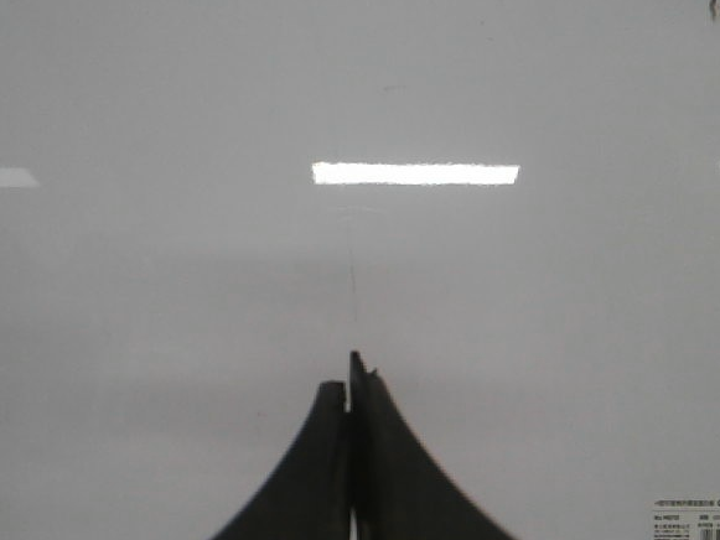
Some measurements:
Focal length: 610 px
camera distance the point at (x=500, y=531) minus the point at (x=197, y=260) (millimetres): -238
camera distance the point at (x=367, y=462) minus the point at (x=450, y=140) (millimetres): -217
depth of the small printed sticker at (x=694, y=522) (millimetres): 312
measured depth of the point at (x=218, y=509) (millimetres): 317
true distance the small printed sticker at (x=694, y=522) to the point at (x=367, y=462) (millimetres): 298
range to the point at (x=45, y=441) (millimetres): 317
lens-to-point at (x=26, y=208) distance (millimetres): 310
